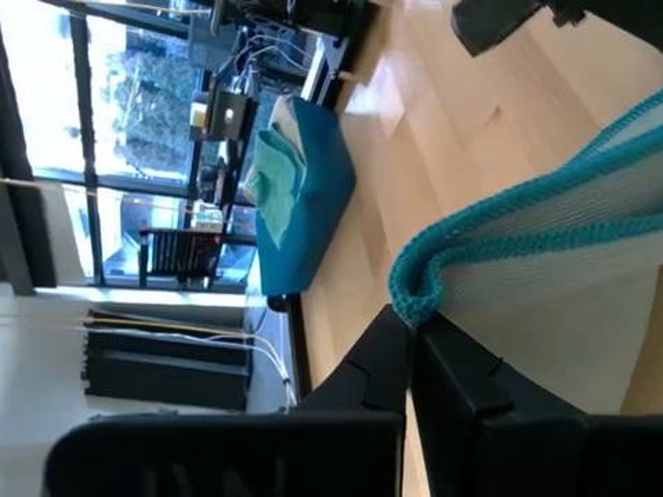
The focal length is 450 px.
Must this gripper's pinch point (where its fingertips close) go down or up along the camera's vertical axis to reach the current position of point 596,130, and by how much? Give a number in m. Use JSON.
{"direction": "up", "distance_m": 0.086}

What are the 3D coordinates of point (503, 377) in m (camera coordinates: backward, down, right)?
(-0.066, 0.020, 0.026)

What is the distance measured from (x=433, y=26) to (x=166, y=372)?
486.3 cm

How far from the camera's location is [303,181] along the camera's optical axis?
1.801ft

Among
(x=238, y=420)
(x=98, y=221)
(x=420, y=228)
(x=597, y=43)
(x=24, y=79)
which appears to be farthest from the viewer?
(x=98, y=221)

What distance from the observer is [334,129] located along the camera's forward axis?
629mm

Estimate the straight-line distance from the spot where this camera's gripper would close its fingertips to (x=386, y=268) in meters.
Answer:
0.361

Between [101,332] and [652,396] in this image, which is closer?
[652,396]

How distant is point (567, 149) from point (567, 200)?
0.180m

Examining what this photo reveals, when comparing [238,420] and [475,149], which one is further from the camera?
[475,149]

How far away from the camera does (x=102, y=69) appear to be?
3.418m

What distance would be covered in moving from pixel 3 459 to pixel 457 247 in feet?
16.285

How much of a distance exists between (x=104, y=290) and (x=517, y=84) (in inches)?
205.85

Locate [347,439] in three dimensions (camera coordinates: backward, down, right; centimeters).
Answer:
(-3.5, 1.5, 0.1)

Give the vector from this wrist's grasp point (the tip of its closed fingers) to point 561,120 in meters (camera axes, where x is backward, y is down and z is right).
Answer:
(-0.153, -0.098, 0.121)

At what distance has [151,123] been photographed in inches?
148.69

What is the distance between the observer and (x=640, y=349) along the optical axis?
0.199 m

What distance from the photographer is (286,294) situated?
75.2cm

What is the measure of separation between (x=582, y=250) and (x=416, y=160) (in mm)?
334

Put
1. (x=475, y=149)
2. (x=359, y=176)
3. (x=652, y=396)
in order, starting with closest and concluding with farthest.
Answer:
(x=652, y=396)
(x=475, y=149)
(x=359, y=176)

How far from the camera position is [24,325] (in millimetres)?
4448

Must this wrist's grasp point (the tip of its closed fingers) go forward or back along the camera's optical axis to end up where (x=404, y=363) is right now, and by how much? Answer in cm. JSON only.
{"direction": "back", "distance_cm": 3.4}

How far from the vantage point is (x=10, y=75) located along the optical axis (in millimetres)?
3344

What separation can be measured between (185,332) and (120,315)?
2.157 ft

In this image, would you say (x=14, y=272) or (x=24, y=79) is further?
(x=14, y=272)

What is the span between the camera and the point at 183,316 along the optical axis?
4953mm

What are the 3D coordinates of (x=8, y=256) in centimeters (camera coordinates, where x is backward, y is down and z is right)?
(-425.7, 7.0, -289.2)
